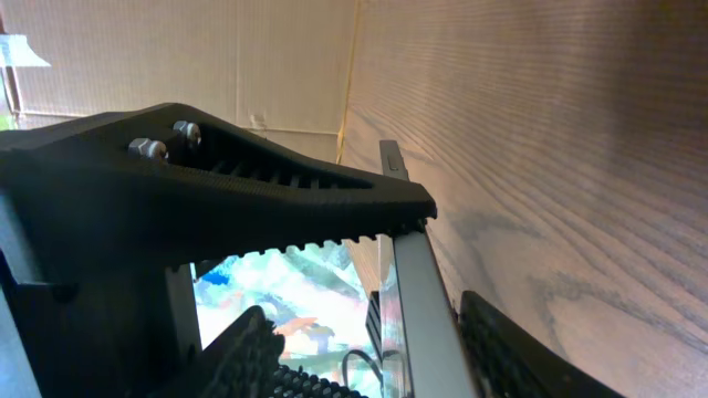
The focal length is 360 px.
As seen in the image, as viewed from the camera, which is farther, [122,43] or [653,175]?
[122,43]

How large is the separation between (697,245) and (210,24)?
2.359 feet

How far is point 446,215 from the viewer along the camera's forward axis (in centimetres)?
33.9

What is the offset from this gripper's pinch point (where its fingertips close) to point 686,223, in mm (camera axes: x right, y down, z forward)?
(140, -24, 53)

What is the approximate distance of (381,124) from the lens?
1.746 ft

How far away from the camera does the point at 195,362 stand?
0.065m

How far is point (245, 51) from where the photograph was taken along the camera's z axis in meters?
0.672

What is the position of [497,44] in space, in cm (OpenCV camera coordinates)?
(11.2, -11.6, 27.2)

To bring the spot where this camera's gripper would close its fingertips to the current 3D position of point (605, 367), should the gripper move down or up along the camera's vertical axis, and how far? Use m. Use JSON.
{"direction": "down", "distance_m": 0.052}

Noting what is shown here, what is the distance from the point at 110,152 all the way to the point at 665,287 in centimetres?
20.7

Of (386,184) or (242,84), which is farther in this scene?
(242,84)

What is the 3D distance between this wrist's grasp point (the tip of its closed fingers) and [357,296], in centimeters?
89.6

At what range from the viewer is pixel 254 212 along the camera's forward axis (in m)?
0.067

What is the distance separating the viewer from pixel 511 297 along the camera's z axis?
24.9 centimetres

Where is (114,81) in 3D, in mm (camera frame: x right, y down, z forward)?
(-436, -214, 657)

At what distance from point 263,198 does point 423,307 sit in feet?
0.115

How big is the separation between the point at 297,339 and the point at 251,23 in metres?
0.779

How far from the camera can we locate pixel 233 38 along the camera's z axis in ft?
2.167

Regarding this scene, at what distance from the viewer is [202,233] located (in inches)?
2.55

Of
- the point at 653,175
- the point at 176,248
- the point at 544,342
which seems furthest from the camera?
the point at 544,342

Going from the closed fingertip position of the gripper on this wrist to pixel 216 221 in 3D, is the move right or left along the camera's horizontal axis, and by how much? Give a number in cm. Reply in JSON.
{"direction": "left", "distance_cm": 2.4}

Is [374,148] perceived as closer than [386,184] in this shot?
No

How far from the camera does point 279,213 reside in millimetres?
69

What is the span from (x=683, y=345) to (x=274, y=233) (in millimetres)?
180

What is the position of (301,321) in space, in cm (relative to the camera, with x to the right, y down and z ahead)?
(-13.1, 33.1, 95.5)

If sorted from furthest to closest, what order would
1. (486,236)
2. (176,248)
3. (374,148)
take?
(374,148) → (486,236) → (176,248)

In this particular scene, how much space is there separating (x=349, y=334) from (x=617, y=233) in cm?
92.2
